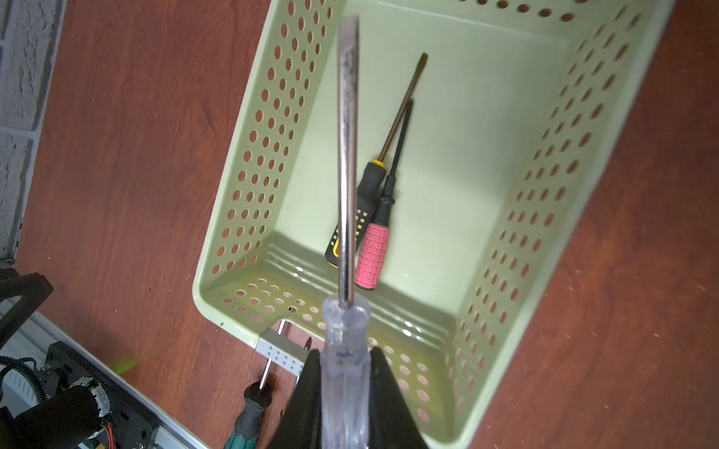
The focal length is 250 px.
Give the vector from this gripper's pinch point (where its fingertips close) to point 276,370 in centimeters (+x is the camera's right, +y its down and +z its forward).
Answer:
(-7.9, 9.9, 17.6)

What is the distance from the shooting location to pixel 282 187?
0.252 meters

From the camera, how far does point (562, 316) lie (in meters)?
0.204

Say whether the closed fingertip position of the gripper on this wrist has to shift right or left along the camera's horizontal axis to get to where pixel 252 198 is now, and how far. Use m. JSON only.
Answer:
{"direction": "left", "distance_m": 0.085}

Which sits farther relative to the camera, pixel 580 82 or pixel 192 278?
pixel 192 278

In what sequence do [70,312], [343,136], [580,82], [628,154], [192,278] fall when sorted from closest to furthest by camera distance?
[343,136] → [580,82] → [628,154] → [192,278] → [70,312]

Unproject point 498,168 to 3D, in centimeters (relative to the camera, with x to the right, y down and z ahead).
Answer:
(12.4, -4.1, 21.0)

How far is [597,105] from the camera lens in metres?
0.132

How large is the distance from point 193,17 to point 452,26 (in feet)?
0.913

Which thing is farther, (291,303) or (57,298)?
(57,298)

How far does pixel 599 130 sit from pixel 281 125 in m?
0.213

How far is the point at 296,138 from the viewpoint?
0.802ft

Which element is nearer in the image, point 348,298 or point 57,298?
point 348,298

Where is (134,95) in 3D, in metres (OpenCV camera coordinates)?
(-0.262, -0.144, 0.307)

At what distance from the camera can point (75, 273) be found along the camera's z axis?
33.9 cm

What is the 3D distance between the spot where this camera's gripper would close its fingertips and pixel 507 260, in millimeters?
129

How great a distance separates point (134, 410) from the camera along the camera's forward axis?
1.039 ft

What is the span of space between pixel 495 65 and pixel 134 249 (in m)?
0.430

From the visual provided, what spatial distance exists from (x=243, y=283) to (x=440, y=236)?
0.604 ft

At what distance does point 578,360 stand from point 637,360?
0.038m

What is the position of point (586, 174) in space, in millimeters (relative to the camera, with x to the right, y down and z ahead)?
(117, -21, 124)

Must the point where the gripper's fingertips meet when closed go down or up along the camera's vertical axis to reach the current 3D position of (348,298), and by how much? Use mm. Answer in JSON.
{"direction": "up", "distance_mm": 28}

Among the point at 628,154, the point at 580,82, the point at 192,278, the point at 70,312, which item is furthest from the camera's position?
the point at 70,312

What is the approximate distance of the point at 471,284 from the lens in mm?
210

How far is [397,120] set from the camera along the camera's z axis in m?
0.225

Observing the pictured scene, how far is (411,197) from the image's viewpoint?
0.227 m

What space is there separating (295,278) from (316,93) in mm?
174
